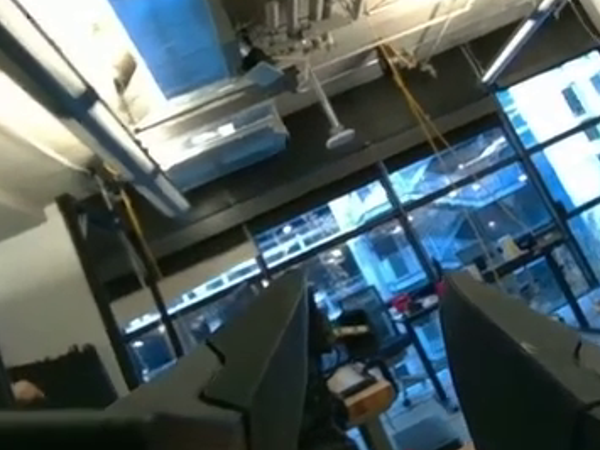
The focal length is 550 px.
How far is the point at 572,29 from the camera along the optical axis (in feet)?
16.663

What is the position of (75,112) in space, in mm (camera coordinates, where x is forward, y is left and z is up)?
(2604, 1045, 527)

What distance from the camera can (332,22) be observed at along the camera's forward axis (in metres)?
3.886

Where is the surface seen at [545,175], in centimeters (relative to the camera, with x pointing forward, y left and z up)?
(488.8, -225.3, 45.8)

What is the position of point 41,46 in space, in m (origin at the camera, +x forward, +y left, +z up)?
(2.085, 0.968, 0.672)

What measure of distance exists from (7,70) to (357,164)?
11.074 feet

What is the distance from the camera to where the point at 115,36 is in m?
3.000

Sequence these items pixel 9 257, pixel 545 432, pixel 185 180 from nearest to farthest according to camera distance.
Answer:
pixel 545 432 < pixel 9 257 < pixel 185 180

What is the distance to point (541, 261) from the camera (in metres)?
4.801

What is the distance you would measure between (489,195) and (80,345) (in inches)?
141.99

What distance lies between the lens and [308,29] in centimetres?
386.2

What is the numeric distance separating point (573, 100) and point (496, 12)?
111.1 centimetres

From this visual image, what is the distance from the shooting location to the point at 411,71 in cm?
519.3

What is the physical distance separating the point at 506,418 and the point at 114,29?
10.425ft

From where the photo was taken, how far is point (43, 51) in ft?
6.935

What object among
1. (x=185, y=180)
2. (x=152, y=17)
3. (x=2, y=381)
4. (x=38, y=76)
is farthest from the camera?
(x=185, y=180)

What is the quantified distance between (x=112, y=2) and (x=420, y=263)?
3.373m

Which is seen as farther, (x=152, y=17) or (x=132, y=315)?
(x=132, y=315)

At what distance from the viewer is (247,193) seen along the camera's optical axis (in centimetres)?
508.6

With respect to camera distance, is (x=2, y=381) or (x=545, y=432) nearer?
(x=545, y=432)

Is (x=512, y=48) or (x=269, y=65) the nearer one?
(x=269, y=65)

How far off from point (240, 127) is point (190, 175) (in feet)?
2.197

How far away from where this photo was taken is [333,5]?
3.844 metres
